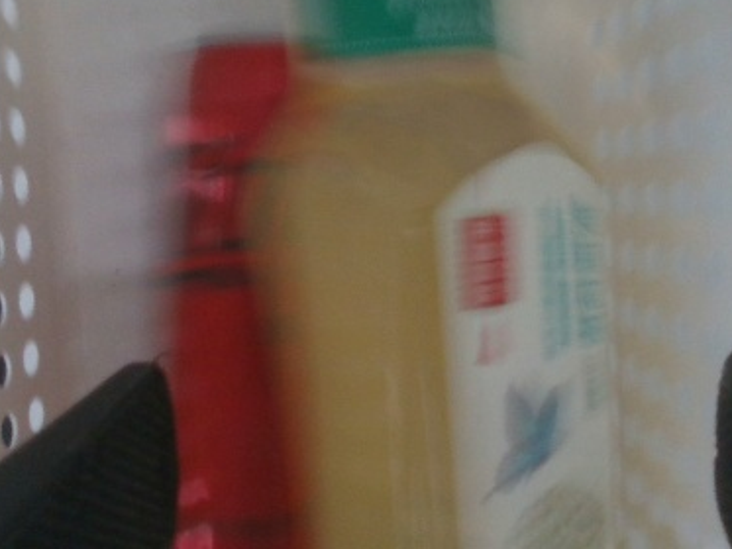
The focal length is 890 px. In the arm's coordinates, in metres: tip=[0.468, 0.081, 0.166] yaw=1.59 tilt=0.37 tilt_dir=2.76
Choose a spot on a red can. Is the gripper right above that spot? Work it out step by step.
Red can: pixel (222, 314)
Going straight down, the gripper lands at: (383, 333)
Offset right in the picture: about -0.037 m
Offset up in the picture: about 0.001 m
Picture right, in the arm's axes = (cos(yaw), sin(yaw)) = (cos(1.59), sin(1.59)) = (-0.019, 1.000)
Picture up, in the arm's axes = (-sin(yaw), cos(yaw)) = (-1.000, -0.019)
Move = offset right * picture right + offset up * picture up = -0.037 * (-0.019, 1.000) + 0.001 * (-1.000, -0.019) = (0.000, -0.037) m
Target = tip + move = (0.468, 0.081) + (0.000, -0.037) = (0.468, 0.044) m
Distance to move = sqrt(0.000^2 + (-0.037)^2) = 0.037 m
Lined up (within 0.02 m)? 0.037 >= 0.02, so no
